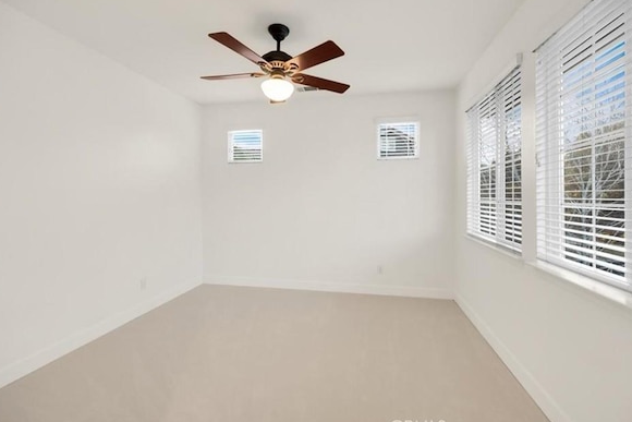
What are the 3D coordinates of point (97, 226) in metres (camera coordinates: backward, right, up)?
(-2.91, -2.04, -0.14)

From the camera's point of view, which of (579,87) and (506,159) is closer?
(579,87)

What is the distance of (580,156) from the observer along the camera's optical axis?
1.59 m

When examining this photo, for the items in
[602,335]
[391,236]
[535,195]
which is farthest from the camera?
[391,236]

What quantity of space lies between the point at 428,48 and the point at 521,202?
1.57m

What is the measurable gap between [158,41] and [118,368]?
263 centimetres

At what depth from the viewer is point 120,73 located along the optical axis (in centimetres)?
308

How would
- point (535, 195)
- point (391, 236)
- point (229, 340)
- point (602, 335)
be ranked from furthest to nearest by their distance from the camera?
point (391, 236)
point (229, 340)
point (535, 195)
point (602, 335)

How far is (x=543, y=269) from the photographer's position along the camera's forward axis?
1827 mm

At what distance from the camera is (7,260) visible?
7.14 feet

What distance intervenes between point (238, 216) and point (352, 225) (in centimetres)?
167

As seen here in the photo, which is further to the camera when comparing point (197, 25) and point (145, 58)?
point (145, 58)

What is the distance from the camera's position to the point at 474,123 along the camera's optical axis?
10.5ft

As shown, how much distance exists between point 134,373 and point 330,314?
6.17 feet

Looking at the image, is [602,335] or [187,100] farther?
[187,100]

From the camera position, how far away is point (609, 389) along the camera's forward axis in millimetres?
1369

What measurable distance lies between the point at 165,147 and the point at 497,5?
3.61 meters

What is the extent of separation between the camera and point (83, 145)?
273cm

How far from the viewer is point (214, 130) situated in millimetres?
4565

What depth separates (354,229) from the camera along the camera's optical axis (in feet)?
13.8

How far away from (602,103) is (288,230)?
3521mm

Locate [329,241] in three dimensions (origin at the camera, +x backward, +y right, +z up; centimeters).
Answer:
(-427, 19, -41)

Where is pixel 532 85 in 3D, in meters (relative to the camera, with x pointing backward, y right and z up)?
(-1.99, 1.40, 0.81)
